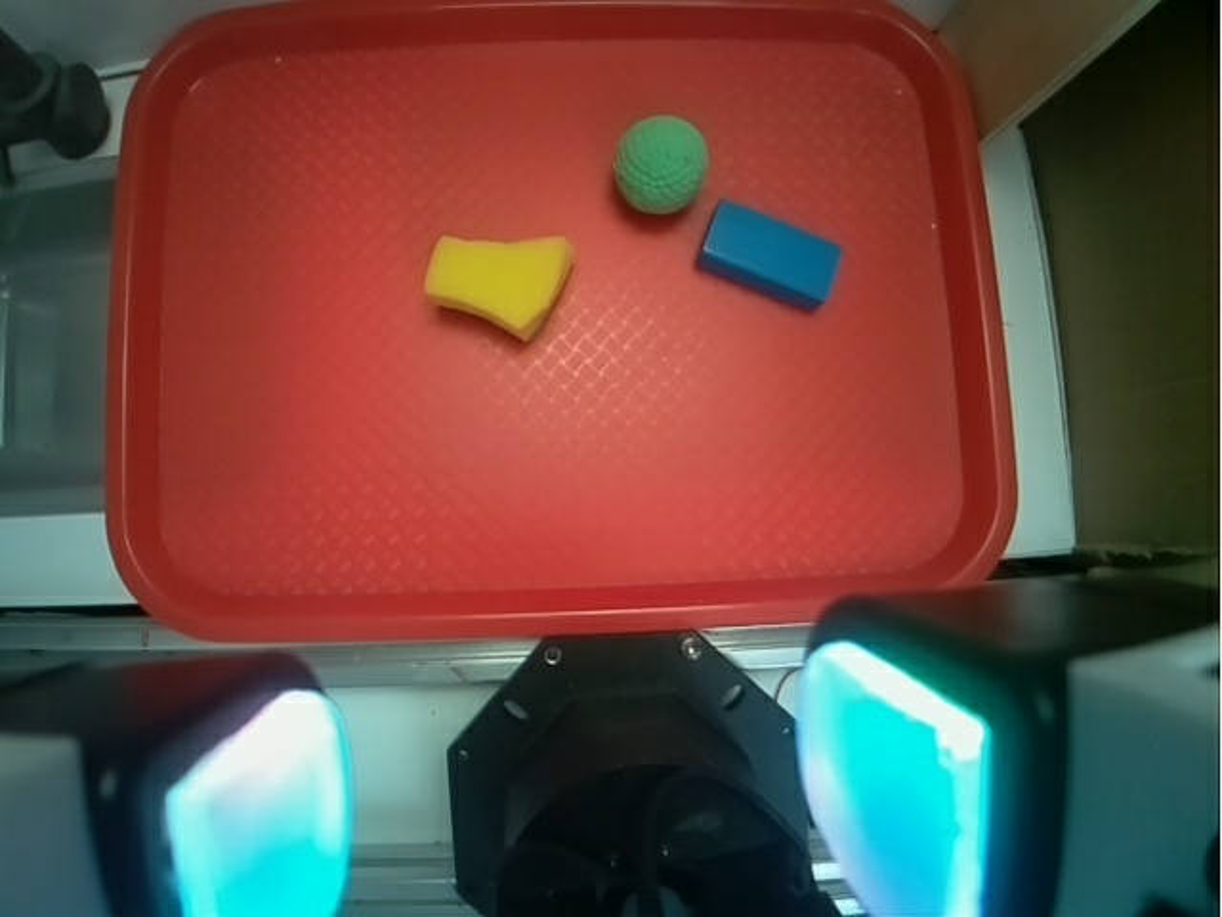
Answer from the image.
Is a gripper opening of 0.7 inches wide enough to fit around the green ball?
no

Is the blue rectangular block at 768,255 wider than 0.78 inches in width?
yes

Toward the green ball at 663,161, how far does the red tray at 556,480 need to go in each camera direction: left/right, up/down, forward/back? Report lengths in inches.
right by 1.8, up by 5.4, back by 1.1

Against the blue rectangular block at 768,255, is the red tray at 556,480 positioned right or left in this shot?
left

Seen from the wrist camera, is moving the yellow sponge toward the blue rectangular block at 768,255 a move to the right or to the left?
right

